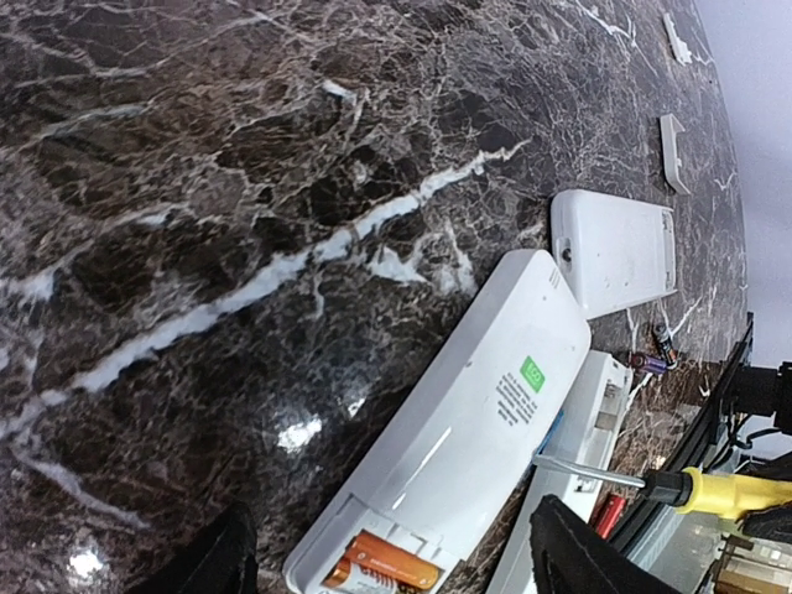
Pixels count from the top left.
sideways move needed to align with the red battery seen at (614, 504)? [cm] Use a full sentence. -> I need to move sideways to line up with the red battery seen at (614, 504), and the move is 13.6 cm to the right.
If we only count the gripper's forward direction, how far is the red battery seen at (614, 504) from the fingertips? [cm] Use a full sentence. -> In the gripper's forward direction, the gap from the tips to the red battery seen at (614, 504) measures 8.1 cm.
